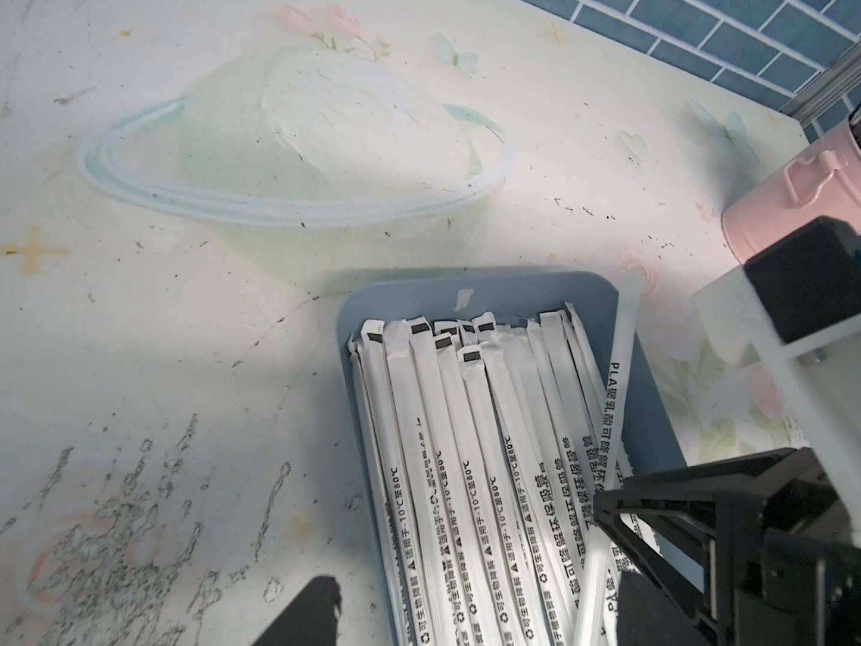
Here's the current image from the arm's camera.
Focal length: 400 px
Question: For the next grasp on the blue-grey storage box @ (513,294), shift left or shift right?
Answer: right

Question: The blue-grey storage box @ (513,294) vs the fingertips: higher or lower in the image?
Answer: The blue-grey storage box @ (513,294) is higher in the image.

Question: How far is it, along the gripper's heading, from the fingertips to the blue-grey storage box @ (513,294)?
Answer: The blue-grey storage box @ (513,294) is 6.9 in ahead.

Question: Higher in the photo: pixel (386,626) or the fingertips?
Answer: In the photo, the fingertips appear higher than pixel (386,626).

